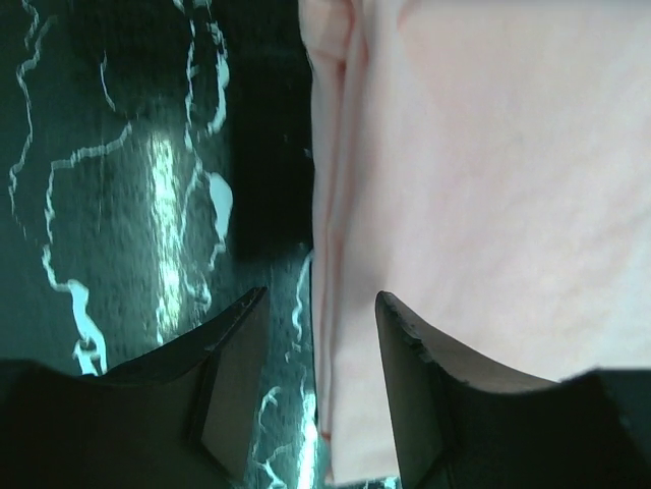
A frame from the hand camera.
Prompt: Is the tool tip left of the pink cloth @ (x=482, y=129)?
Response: Yes.

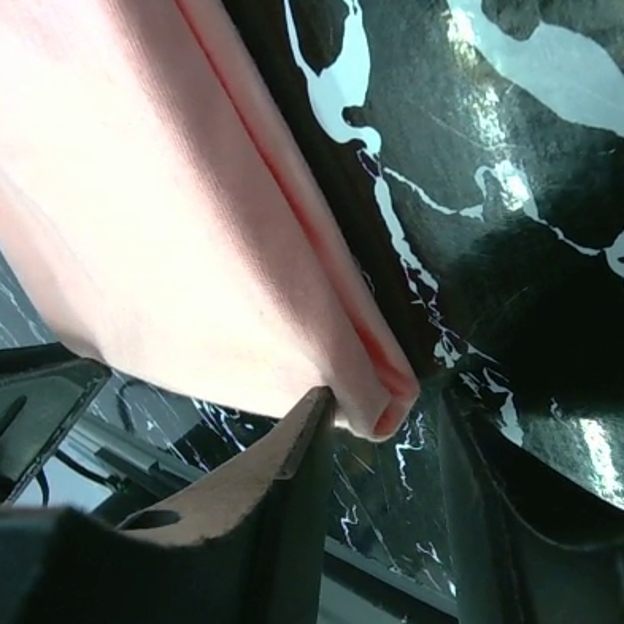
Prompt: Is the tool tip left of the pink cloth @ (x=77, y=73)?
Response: No.

